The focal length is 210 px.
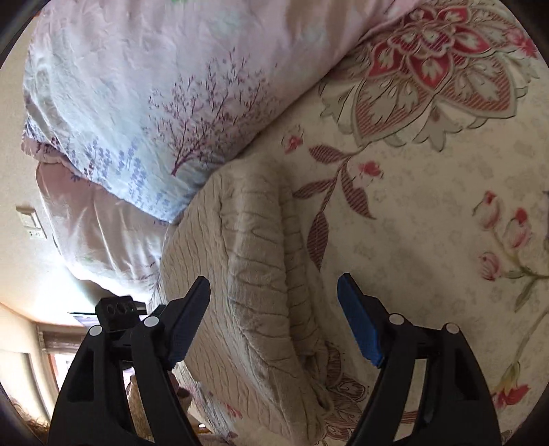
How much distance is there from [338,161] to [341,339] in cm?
11.3

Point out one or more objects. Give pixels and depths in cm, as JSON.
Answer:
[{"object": "sweater", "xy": [247, 268], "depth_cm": 12.4}, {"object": "bedspread", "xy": [429, 206], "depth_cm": 8.4}]

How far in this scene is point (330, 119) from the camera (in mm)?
135

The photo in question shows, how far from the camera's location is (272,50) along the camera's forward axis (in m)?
0.101

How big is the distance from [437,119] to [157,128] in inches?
7.89

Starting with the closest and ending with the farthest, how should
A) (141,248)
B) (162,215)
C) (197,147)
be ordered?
(197,147) → (162,215) → (141,248)

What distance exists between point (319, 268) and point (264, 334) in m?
0.054

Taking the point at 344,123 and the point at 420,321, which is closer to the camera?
the point at 420,321

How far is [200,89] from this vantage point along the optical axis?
12.1 centimetres

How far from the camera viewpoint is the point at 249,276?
0.402 feet

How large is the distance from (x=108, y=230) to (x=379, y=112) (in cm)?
42.0

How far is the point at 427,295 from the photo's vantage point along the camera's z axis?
0.262ft

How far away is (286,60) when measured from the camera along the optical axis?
109 mm

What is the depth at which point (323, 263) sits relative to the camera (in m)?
0.132

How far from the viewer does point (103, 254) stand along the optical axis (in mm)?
319

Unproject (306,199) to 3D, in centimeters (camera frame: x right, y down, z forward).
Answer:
(2.3, -1.6, 14.7)

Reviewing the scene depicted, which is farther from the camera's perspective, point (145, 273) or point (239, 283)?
point (145, 273)

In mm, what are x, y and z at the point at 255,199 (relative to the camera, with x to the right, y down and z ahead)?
(-13, -15, 139)
